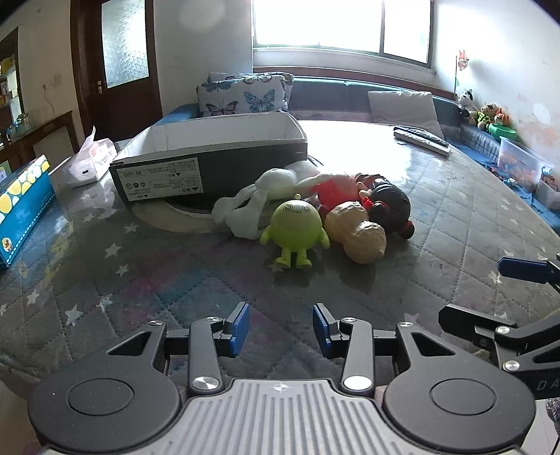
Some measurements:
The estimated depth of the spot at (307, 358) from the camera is one hundred seventy-three millimetres.
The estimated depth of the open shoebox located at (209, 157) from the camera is three hundred five millimetres.
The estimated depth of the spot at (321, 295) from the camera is two hundred seventeen millimetres.
